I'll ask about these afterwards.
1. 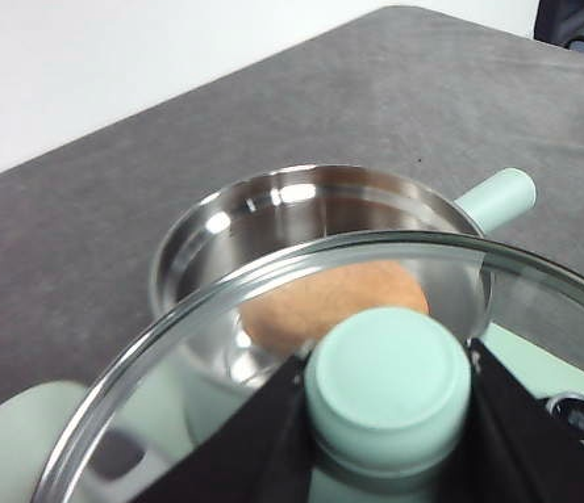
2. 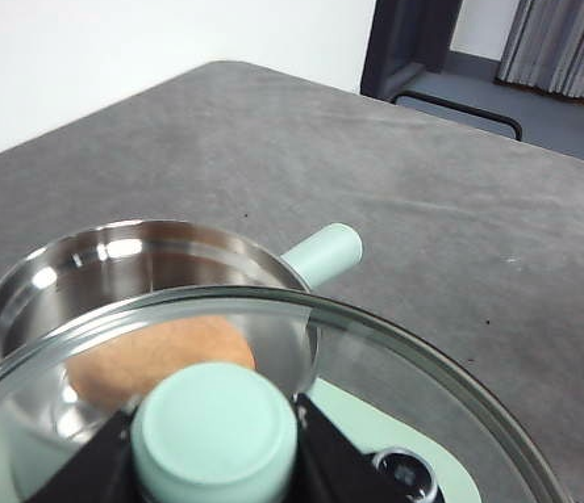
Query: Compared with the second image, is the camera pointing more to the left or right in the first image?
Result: Left.
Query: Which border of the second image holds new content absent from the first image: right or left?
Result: Right.
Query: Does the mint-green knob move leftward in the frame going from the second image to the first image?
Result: No.
